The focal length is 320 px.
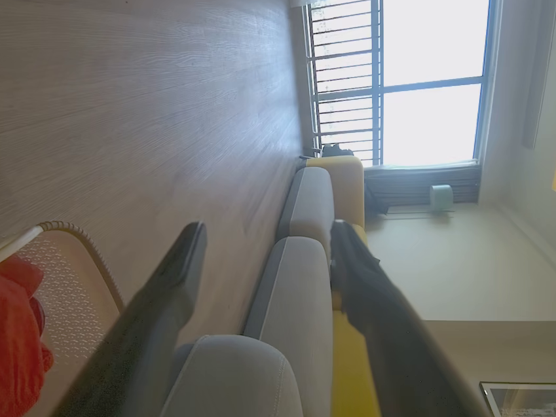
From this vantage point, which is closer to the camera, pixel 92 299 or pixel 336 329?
pixel 92 299

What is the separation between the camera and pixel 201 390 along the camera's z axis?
2.177ft

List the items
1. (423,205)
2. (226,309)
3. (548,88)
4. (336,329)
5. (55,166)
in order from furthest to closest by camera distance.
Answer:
(423,205), (548,88), (336,329), (226,309), (55,166)

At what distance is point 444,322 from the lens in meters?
2.298

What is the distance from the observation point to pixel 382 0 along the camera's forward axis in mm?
2939

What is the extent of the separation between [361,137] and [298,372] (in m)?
2.911

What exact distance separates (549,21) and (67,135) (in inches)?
137.43

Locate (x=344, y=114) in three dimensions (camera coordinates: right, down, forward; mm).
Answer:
(732, -1032, 3507)

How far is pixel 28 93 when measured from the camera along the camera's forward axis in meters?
0.491

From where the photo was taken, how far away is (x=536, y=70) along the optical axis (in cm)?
271.3

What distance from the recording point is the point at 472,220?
3258 millimetres

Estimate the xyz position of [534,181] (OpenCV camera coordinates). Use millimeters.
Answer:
(2325, -248, 2863)

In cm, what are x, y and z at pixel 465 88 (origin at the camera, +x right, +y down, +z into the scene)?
(188.7, -120.9, 316.2)

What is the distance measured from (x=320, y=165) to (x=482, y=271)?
1.592 meters

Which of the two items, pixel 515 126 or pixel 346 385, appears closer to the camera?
pixel 346 385

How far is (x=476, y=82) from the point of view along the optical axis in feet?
10.238

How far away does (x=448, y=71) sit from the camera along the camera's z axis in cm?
312.0

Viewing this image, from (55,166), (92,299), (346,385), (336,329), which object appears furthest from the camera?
(336,329)

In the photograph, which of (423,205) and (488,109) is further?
(423,205)

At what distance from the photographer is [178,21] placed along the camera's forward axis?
3.134ft

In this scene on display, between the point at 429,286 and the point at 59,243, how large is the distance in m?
2.694

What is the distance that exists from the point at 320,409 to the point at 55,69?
1.297 m

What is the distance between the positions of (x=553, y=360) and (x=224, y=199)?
2.492 metres
